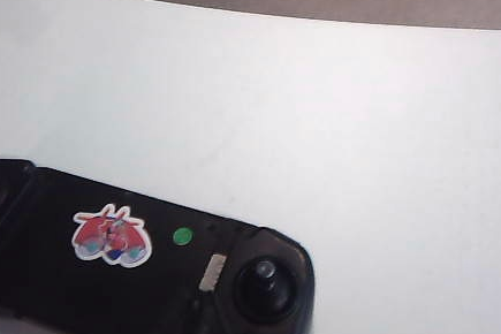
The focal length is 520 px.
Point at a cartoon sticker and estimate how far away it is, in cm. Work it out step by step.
Pixel: (111, 235)
Opposite edges: (76, 229), (149, 240)
Apparent size = √((149 - 76)² + (240 - 229)²) = 74 px
True size ≈ 4.1 cm
Depth = focal length × true size / apparent size = 520 × 4.1 / 74 = 28.8 cm
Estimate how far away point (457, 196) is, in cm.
29.7
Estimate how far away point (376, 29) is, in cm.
37.3
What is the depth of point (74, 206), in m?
0.29
